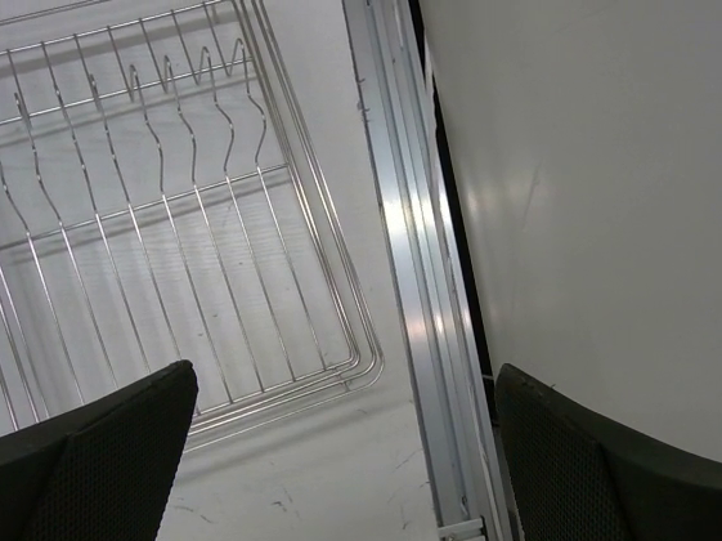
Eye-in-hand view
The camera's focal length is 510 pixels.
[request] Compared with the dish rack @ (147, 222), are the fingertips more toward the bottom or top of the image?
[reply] bottom
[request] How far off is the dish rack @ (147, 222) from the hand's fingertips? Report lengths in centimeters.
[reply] 39.6cm
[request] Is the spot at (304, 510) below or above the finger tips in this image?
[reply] below
